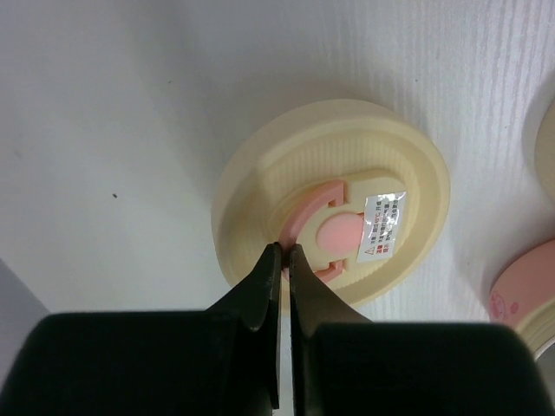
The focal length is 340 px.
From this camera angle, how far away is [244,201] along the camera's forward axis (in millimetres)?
134

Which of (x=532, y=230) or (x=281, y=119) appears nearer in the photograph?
(x=281, y=119)

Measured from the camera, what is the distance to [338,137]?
0.429ft

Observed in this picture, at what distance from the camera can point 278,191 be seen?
137 millimetres

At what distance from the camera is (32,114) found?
194mm

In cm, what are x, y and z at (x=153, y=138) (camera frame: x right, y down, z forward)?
(-7.4, -4.1, 19.5)

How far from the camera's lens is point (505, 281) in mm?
214

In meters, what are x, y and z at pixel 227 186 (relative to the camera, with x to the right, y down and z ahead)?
(-0.021, -0.009, 0.134)

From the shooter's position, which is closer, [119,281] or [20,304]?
[119,281]

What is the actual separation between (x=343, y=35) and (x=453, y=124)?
2.84 inches

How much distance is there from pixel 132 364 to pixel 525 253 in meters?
0.249

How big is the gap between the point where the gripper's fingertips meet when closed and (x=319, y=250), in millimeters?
17

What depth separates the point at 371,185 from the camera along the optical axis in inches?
5.64

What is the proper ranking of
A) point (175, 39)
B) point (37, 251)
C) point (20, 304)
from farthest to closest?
point (20, 304), point (37, 251), point (175, 39)

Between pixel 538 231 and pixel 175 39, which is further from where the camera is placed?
pixel 538 231

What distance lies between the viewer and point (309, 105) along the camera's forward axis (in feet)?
0.450

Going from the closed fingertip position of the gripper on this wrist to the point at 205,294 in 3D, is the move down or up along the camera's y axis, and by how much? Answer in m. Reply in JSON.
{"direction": "down", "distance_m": 0.049}

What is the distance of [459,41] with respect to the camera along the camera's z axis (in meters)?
0.152

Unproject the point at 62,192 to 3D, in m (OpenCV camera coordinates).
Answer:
(-0.147, -0.011, 0.225)

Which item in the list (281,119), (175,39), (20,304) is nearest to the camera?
(281,119)

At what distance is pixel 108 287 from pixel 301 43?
237 millimetres

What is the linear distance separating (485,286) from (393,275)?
10.6cm

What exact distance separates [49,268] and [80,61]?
17.6 cm

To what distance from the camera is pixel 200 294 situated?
0.268 meters

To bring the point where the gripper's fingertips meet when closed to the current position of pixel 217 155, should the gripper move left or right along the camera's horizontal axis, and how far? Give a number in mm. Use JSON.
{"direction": "left", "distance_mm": 39}

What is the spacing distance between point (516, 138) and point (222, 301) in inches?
6.84

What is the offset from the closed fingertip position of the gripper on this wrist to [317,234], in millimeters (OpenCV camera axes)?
(15, -8, 0)
